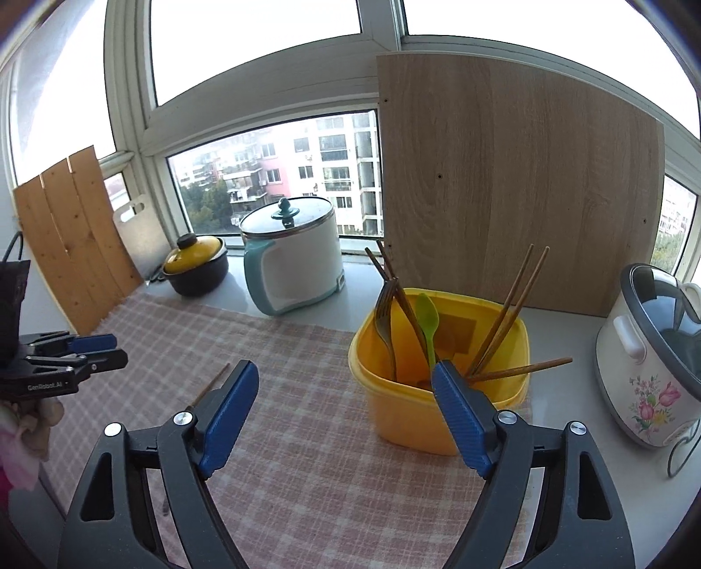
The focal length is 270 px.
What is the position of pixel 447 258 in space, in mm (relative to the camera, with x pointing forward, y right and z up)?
(424, 170, 54)

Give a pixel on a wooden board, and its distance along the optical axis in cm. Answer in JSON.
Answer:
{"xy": [517, 188], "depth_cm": 32.7}

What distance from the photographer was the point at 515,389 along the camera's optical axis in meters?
0.166

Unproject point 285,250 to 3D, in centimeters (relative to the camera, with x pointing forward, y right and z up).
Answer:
(39.8, -9.1, 6.2)

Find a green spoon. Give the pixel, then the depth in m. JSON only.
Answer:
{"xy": [427, 324], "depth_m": 0.250}

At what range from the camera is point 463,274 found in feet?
1.403

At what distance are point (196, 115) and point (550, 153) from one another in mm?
709

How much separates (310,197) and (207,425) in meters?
0.491

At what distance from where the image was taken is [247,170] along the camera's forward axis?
1.946 ft

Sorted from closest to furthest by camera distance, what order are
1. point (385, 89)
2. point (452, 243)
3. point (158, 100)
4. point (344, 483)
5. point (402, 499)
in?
1. point (402, 499)
2. point (344, 483)
3. point (385, 89)
4. point (452, 243)
5. point (158, 100)

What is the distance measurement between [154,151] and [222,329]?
572 millimetres

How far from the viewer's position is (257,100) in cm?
40.9

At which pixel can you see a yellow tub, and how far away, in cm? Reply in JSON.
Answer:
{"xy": [406, 418], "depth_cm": 19.9}

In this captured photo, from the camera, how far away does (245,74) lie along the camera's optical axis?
0.381 meters

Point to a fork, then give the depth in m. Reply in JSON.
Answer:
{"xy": [386, 315], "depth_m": 0.244}

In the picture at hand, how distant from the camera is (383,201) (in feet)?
1.374

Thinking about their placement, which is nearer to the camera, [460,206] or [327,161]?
[460,206]

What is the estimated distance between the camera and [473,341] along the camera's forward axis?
0.838ft

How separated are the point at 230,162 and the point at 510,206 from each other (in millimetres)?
632

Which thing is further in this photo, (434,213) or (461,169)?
(434,213)

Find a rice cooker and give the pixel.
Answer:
(653, 355)

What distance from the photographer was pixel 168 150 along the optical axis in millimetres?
555
